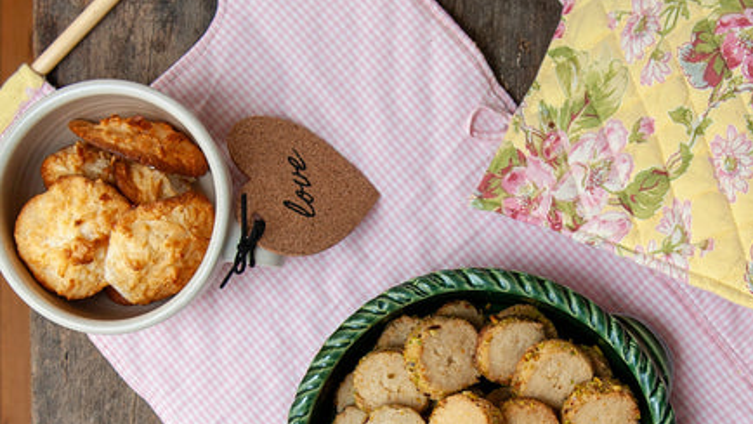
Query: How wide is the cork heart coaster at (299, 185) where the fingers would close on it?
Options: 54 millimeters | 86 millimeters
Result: 86 millimeters
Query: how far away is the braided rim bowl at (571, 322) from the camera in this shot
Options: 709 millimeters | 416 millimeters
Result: 709 millimeters
